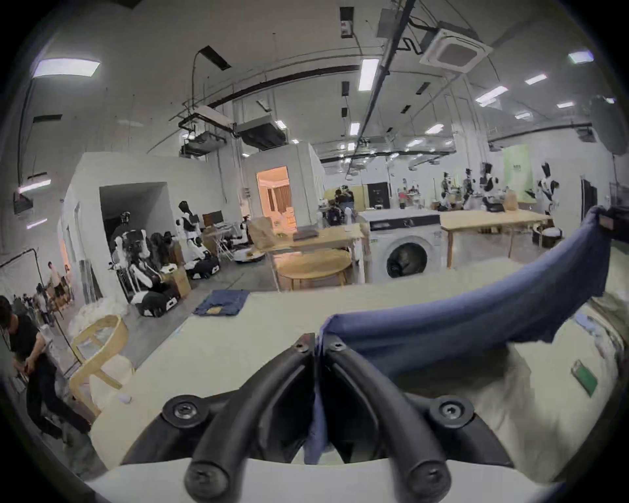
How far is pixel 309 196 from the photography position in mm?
6008

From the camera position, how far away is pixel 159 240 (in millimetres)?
3309

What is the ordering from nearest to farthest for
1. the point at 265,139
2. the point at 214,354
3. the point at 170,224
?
the point at 214,354 < the point at 170,224 < the point at 265,139

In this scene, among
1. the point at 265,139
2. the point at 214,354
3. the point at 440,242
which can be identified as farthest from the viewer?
the point at 265,139

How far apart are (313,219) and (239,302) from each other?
17.945 ft

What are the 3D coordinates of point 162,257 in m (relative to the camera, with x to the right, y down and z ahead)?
(-3.466, 0.130, 3.334)

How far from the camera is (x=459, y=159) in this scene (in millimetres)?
4558

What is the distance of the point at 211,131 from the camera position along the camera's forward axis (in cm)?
425.0

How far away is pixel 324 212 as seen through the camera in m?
2.749

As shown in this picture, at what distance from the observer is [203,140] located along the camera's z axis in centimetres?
392.4

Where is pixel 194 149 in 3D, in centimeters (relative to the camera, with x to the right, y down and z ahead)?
(-354.1, -303.0, 419.8)

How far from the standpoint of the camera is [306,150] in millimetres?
5616

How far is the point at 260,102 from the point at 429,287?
7.395 metres

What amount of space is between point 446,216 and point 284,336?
1780mm

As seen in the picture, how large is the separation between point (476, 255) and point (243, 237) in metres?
4.254

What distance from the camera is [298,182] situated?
5.899m

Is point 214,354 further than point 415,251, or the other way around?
point 415,251

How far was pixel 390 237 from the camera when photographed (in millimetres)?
1266

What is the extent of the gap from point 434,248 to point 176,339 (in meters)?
1.725

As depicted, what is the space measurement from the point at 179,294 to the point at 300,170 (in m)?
5.059

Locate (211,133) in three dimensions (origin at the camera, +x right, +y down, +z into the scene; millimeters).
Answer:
(-2868, -3284, 3961)

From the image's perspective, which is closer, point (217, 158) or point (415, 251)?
point (415, 251)

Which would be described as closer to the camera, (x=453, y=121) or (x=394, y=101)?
(x=453, y=121)
